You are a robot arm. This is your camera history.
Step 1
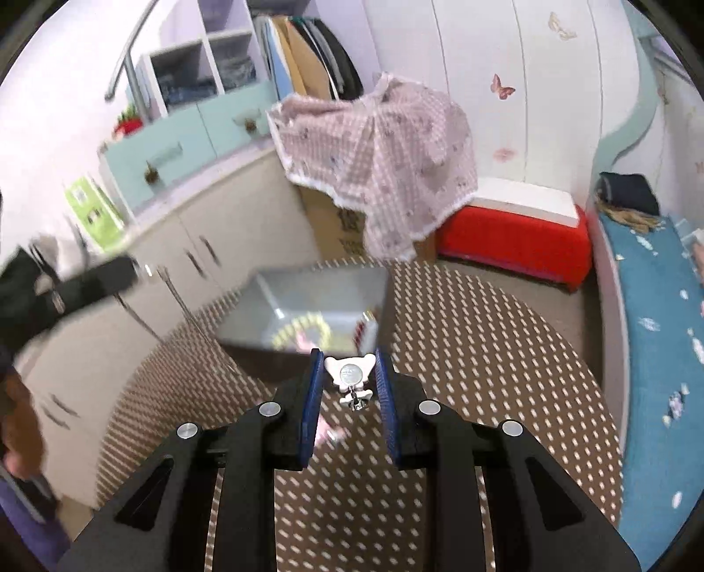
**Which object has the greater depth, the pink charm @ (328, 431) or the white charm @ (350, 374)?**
The pink charm lies farther out.

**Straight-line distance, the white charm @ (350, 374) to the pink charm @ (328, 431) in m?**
They're about 0.110 metres apart.

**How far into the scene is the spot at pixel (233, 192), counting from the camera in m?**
Looks like 0.851 metres.

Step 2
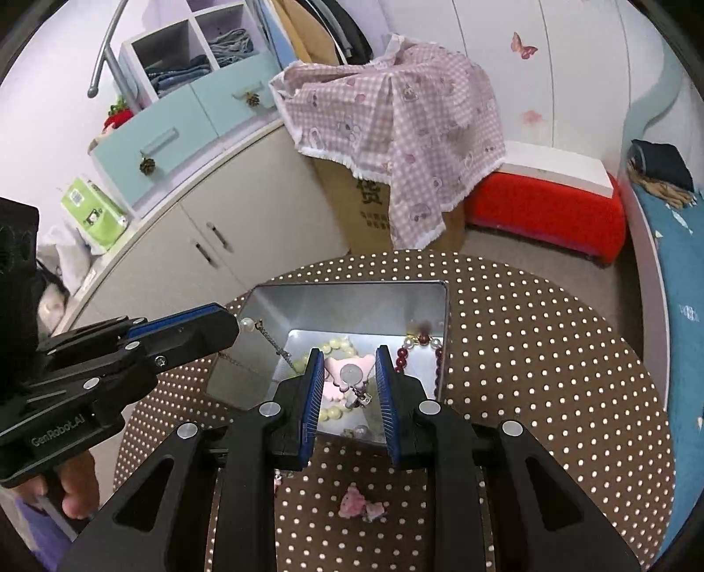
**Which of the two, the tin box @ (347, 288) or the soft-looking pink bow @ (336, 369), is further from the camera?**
The tin box, it's more distant.

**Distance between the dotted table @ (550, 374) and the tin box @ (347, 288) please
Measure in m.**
Close to 0.159 metres.

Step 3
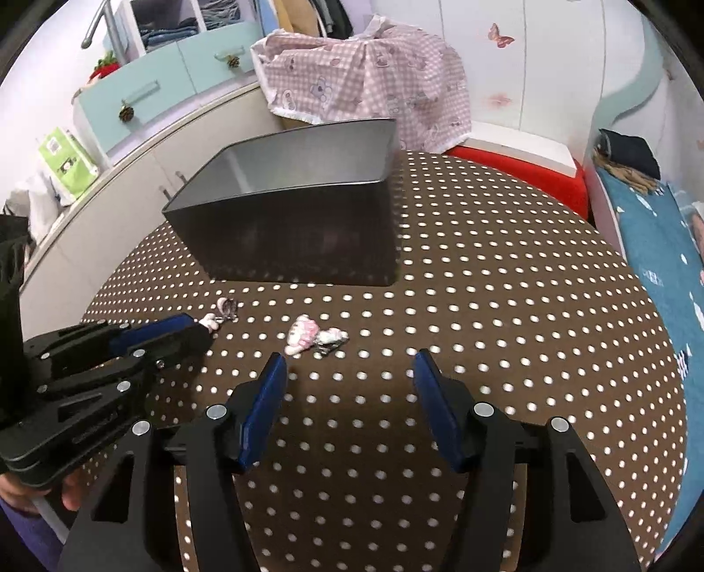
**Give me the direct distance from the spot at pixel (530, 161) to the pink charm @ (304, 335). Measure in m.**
roughly 1.200 metres

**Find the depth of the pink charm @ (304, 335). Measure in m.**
Roughly 0.138 metres.

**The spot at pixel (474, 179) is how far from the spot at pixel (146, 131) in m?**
approx 0.932 metres

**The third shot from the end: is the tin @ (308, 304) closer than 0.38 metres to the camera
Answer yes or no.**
yes

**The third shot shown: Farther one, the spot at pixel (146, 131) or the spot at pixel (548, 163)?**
The spot at pixel (548, 163), I'd say.

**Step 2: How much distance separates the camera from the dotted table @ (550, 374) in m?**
It's about 0.148 metres away.

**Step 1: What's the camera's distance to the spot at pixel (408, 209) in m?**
Roughly 0.855 metres from the viewpoint.

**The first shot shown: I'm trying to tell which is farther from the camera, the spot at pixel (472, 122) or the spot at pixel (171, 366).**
The spot at pixel (472, 122), it's more distant.

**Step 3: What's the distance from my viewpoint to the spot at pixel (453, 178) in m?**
The camera is 0.215 metres from the spot at pixel (453, 178).

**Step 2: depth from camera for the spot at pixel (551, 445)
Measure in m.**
Depth: 0.118 metres.

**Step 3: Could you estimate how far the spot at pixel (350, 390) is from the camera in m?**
Its depth is about 0.125 metres.

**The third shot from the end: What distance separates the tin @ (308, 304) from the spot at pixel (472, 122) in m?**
About 1.346 metres, straight-line.

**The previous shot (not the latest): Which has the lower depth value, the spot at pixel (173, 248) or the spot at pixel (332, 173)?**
the spot at pixel (173, 248)

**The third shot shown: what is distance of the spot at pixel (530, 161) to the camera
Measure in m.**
Around 0.842 metres.

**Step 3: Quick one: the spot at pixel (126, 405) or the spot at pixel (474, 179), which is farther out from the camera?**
Farther: the spot at pixel (474, 179)

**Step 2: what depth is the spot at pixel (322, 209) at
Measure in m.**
It's roughly 1.086 metres from the lens.

